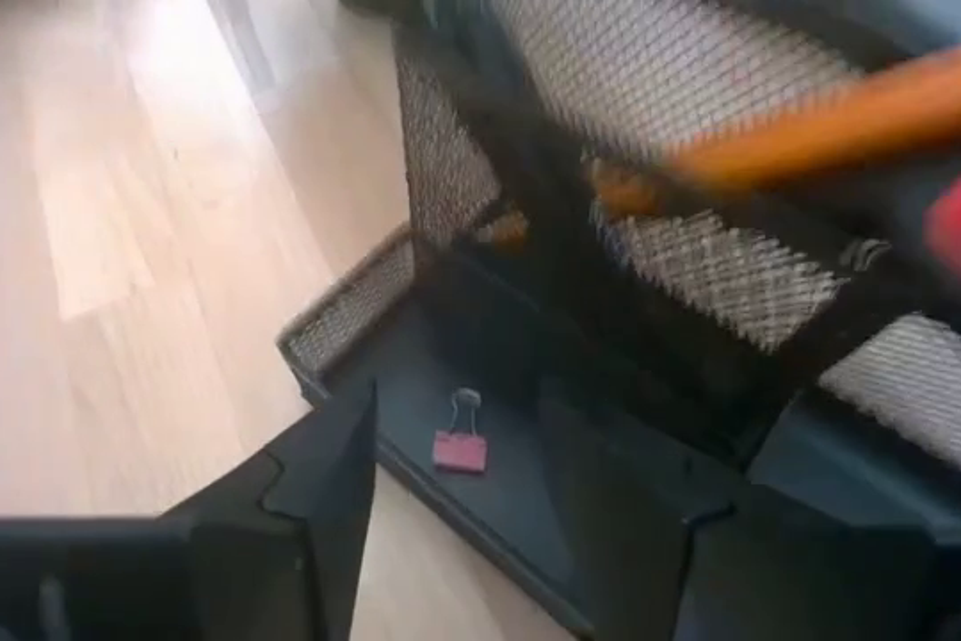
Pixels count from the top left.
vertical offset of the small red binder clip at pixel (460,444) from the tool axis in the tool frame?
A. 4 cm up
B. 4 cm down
B
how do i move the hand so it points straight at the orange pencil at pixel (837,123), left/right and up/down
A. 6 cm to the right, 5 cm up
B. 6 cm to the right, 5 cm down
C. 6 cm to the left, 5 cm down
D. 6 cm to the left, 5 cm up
A
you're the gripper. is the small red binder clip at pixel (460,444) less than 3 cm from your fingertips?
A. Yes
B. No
B
